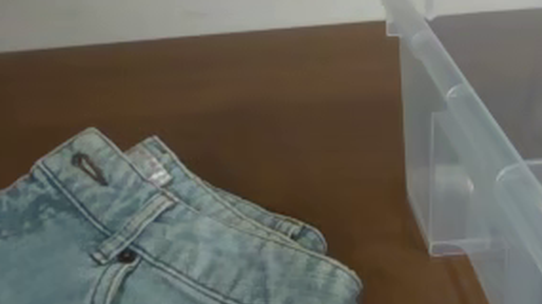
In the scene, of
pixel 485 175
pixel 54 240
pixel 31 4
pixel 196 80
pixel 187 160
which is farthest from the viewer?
pixel 31 4

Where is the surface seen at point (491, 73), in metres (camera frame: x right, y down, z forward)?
(0.132, -0.048, 0.369)

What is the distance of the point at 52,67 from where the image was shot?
583 mm

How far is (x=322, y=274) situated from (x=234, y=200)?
8.5 centimetres

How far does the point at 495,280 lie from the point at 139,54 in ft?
1.317

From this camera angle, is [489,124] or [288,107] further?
[288,107]

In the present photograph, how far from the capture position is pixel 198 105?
1.653 ft

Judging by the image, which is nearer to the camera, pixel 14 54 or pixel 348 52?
pixel 348 52

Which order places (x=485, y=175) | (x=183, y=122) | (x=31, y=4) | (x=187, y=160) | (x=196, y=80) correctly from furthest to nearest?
(x=31, y=4) → (x=196, y=80) → (x=183, y=122) → (x=187, y=160) → (x=485, y=175)

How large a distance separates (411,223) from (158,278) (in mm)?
153

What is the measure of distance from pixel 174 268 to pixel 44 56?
14.98 inches

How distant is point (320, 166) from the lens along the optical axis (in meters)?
0.423

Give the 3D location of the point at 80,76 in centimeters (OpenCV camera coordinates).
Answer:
(-17.5, -7.0, 56.3)

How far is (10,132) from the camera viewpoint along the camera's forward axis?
0.491 meters

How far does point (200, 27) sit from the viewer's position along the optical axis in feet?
2.058

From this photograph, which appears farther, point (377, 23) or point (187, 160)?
point (377, 23)

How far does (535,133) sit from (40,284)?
1.004 feet

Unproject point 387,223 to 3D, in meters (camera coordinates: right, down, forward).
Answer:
(0.069, 0.042, 0.373)

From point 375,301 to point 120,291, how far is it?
0.128 meters

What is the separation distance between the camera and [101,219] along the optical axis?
0.336 m

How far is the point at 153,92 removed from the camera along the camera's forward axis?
52.8 cm

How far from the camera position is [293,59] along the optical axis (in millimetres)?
561

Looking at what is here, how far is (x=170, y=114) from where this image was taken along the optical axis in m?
0.495
